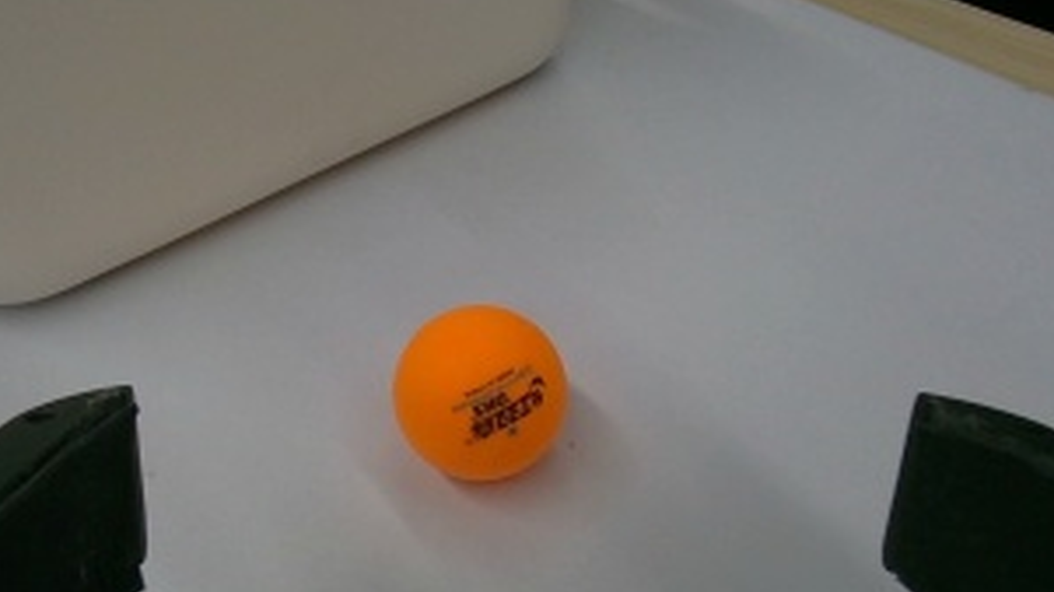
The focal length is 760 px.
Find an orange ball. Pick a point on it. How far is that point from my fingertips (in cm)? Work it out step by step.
Where the fingertips would meet: pixel (496, 412), depth ≈ 11.2 cm
Orange ball: pixel (481, 376), depth ≈ 15.9 cm
Ahead = object depth - fingertip depth = 15.9 - 11.2 = 4.7 cm
Right of the fingertips ≈ 0.1 cm
Down from the fingertips ≈ -0.4 cm
Total distance = sqrt(ahead^2 + right^2 + down^2) = sqrt(4.7^2 + 0.1^2 + (-0.4)^2) = 4.7 cm
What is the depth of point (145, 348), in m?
0.216
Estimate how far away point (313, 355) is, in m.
0.212
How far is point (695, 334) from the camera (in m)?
0.211
